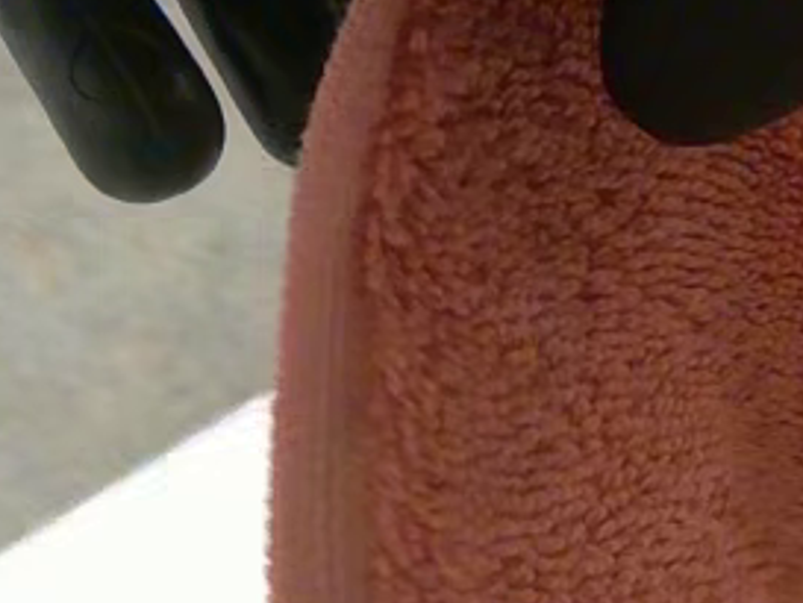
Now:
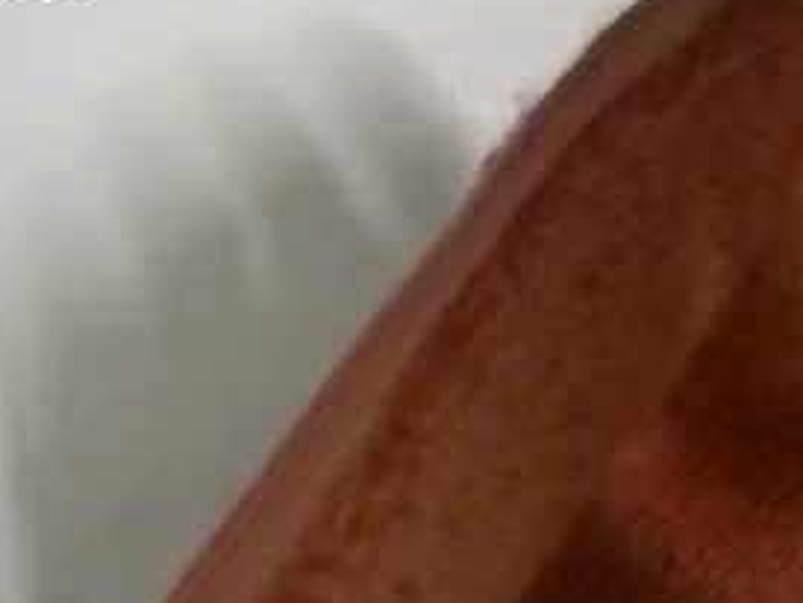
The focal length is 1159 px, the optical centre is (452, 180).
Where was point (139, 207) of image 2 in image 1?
out of view
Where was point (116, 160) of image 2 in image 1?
out of view
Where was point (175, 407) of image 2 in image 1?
out of view
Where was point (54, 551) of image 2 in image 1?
out of view
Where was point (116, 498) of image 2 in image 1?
out of view
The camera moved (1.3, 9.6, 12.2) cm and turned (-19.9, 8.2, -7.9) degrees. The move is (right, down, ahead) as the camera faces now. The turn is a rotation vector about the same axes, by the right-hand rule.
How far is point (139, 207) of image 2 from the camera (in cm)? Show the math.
In image 1: out of view, so can't triangulate
Depth ≈ 27.3 cm
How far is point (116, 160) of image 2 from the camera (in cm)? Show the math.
In image 1: out of view, so can't triangulate
Depth ≈ 28.6 cm
